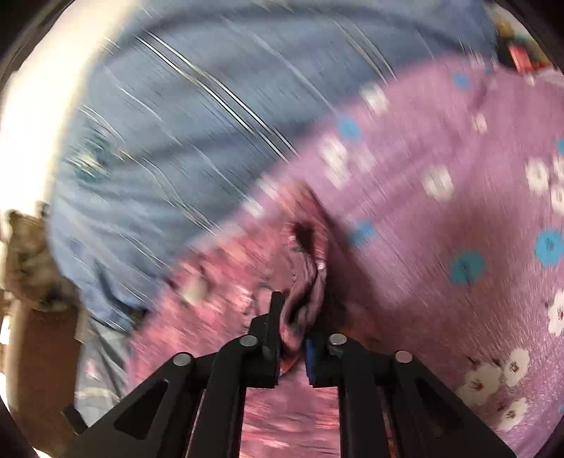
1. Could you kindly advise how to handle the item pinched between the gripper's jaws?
Please keep a gentle but firm hold on the cloth and lift it slowly so that it does not slip or snag.
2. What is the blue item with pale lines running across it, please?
A piece of blue fabric
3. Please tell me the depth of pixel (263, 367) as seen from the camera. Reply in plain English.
That's 0.07m.
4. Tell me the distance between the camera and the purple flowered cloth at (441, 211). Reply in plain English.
Estimated at 0.12m.
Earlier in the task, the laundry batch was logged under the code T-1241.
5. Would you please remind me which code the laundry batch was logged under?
T-1241
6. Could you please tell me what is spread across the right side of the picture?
A purple flowered sheet
